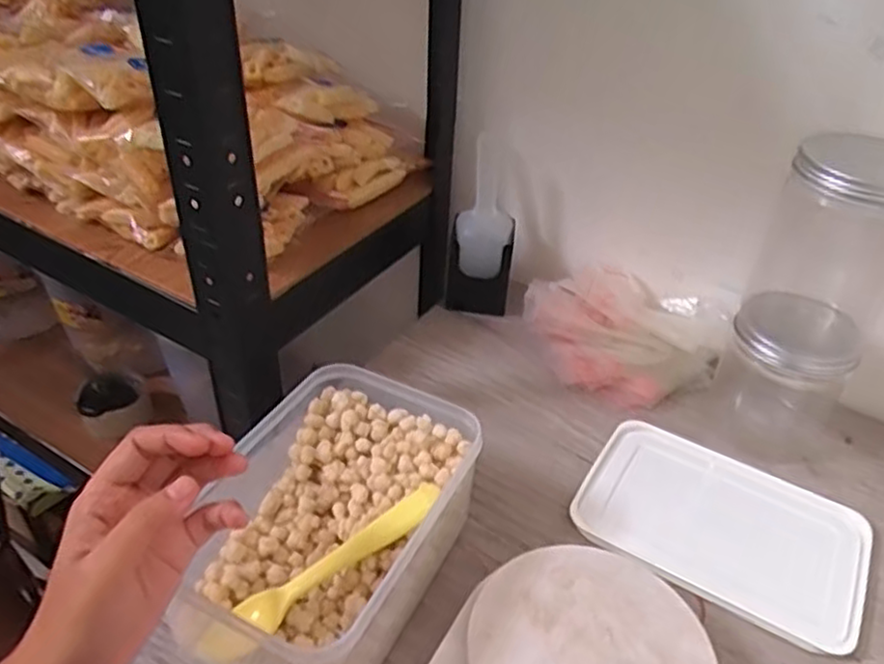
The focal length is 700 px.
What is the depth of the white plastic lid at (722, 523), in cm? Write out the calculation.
Endpoints: (593, 462), (866, 598)
True span ~ 21.8 cm
Span in the image = sqrt((866 - 593)**2 + (598 - 462)**2) = 305 px
Distance = focal length * true span / span in the image = 700 * 21.8 / 305 = 50.0 cm
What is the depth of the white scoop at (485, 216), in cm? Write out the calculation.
Endpoints: (484, 132), (483, 279)
True span ~ 14.0 cm
Span in the image = sqrt((484 - 483)**2 + (279 - 132)**2) = 147 px
Distance = focal length * true span / span in the image = 700 * 14.0 / 147 = 66.7 cm
